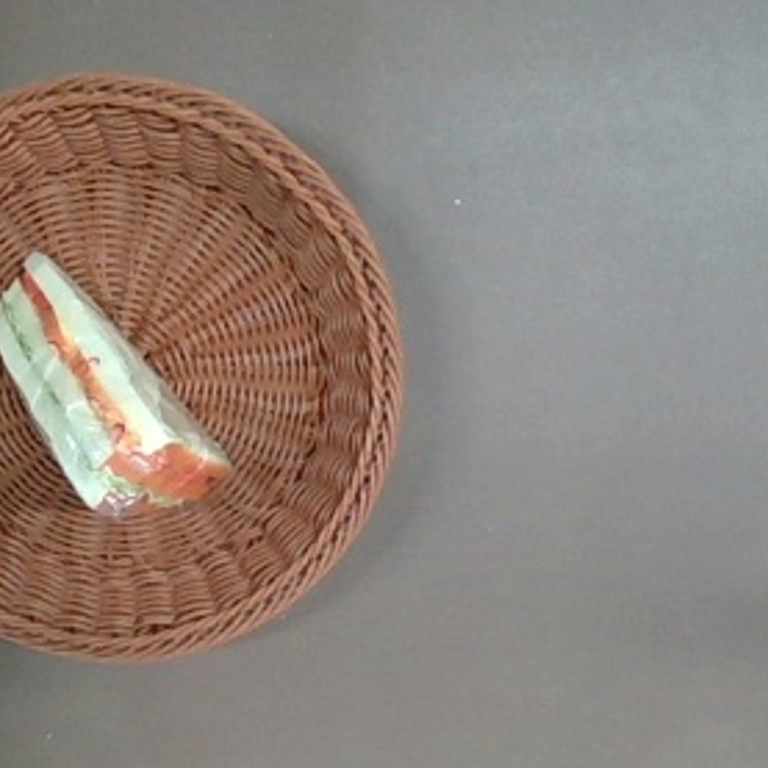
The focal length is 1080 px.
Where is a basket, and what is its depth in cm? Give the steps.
Position in the image: (217, 245)
Endpoints: (112, 76), (112, 658)
Apparent span = 658 - 76 = 582 px
True span ≈ 29.1 cm
Depth = focal length · true span / apparent span = 1080 · 29.1 / 582 = 54.0 cm
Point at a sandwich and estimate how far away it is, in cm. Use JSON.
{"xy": [131, 450], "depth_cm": 47.4}
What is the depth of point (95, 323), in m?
0.514
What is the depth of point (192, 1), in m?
0.550
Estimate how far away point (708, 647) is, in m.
0.630
